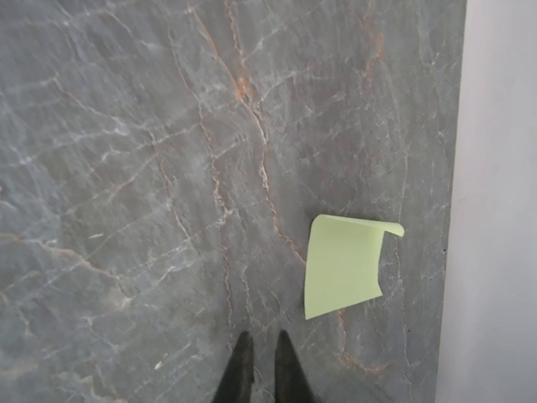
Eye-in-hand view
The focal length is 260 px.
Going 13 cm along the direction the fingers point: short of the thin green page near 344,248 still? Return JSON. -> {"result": false}
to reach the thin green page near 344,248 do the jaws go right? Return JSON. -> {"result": true}
